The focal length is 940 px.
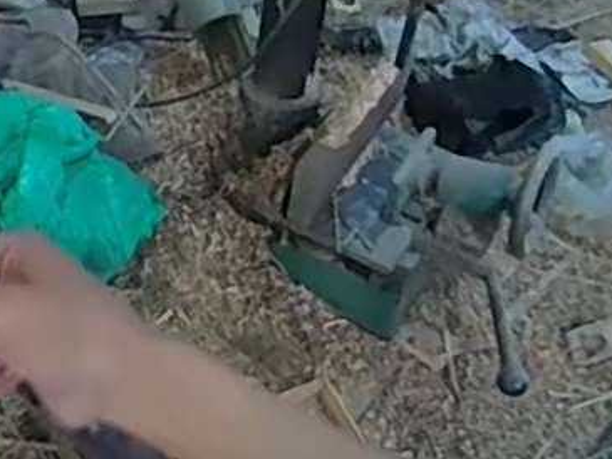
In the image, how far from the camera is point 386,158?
111.0cm

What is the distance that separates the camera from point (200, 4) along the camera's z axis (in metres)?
1.338

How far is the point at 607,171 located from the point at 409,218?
1.496ft

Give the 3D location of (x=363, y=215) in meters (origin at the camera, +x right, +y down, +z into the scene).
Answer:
(0.060, -0.016, 1.031)

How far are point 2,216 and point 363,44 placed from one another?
68.9 cm

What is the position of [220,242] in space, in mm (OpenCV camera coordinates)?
(-104, 15, 1119)

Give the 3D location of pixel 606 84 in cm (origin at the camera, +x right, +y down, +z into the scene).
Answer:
(48.9, -23.9, 159.7)

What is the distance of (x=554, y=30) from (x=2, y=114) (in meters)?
1.050

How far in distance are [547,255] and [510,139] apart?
15.9 centimetres

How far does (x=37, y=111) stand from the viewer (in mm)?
1072

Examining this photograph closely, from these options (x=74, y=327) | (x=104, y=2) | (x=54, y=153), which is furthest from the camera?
(x=104, y=2)

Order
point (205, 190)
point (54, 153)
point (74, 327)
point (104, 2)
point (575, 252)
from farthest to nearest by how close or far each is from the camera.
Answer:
point (104, 2) → point (575, 252) → point (205, 190) → point (54, 153) → point (74, 327)

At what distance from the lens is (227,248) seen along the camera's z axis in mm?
1114

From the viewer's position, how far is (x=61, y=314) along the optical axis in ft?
1.206

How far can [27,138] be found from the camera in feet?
3.340

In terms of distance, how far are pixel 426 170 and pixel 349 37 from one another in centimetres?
50.8

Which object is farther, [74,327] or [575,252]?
[575,252]

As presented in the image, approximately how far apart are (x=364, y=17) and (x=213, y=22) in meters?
0.410

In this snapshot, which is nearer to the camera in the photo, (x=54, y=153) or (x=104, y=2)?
(x=54, y=153)

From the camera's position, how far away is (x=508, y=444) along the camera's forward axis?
107.4cm

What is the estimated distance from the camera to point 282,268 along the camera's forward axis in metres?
1.096

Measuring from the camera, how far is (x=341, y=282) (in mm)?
1077
